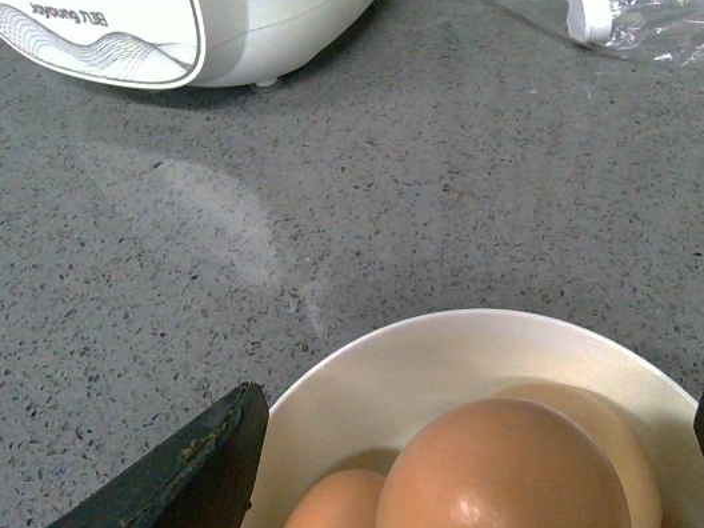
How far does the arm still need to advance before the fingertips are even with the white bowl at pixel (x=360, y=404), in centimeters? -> About 2.7 centimeters, forward only.
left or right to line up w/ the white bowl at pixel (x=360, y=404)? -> Looks like left.
